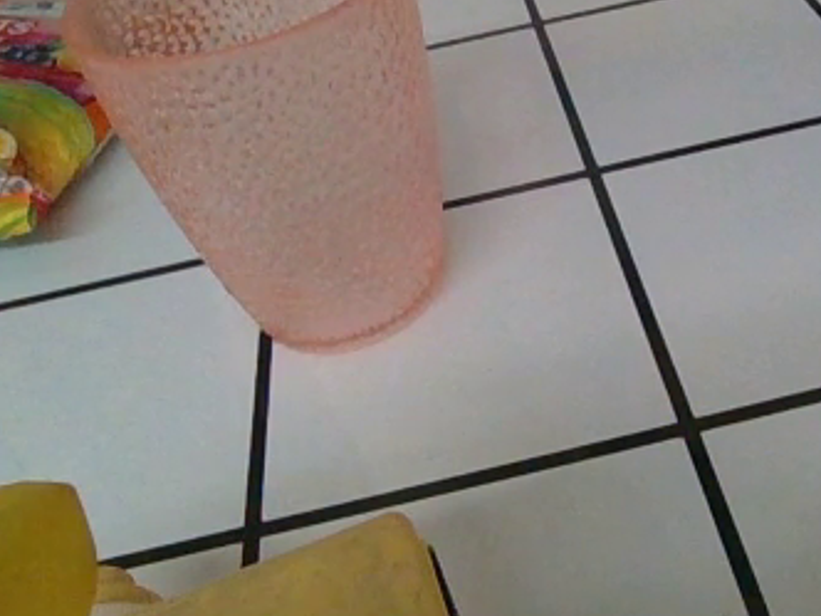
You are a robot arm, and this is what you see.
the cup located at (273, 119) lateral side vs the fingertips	Left
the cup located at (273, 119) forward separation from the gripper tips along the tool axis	11.7 cm
